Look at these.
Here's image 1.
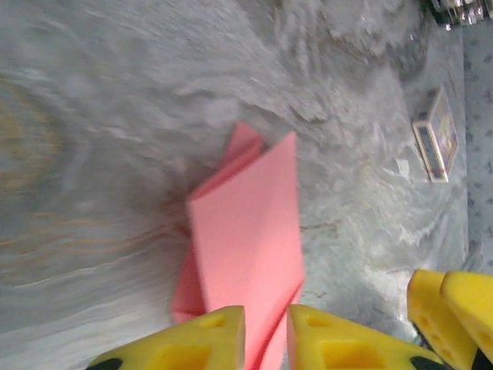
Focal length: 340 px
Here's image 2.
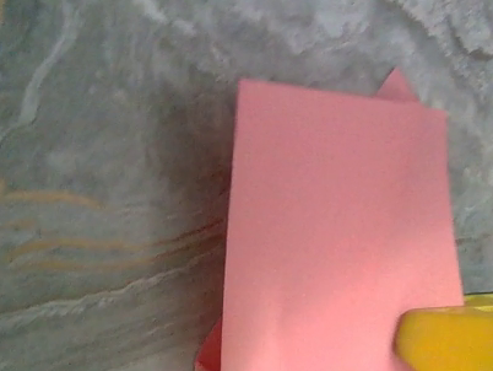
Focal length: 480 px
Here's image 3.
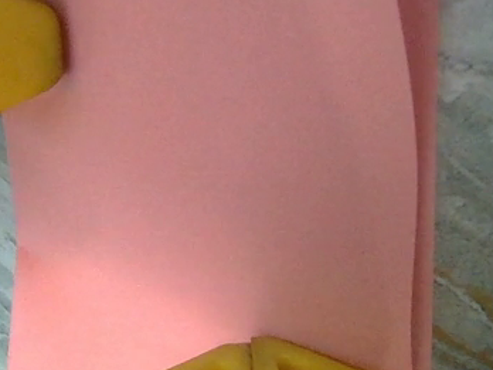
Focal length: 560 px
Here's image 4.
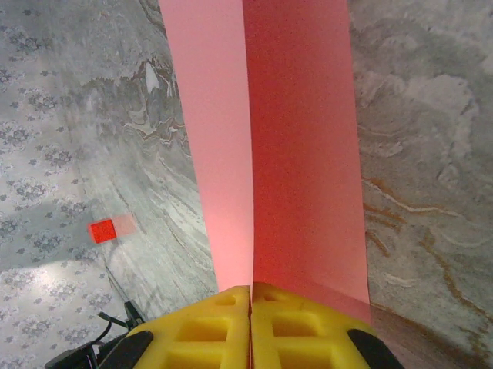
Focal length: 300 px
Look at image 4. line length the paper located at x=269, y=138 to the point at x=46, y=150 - 67.2 cm
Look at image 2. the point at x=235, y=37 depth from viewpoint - 10.5 cm
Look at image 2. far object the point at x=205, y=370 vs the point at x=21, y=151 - the point at x=205, y=370
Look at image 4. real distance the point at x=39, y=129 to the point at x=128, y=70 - 51.6 cm
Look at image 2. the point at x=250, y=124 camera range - 10.6 cm
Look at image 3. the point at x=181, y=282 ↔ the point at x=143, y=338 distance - 1.9 cm
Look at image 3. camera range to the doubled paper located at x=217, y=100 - 8.3 cm
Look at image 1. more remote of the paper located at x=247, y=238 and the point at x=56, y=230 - the paper located at x=247, y=238
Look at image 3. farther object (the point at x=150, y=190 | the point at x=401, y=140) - the point at x=150, y=190
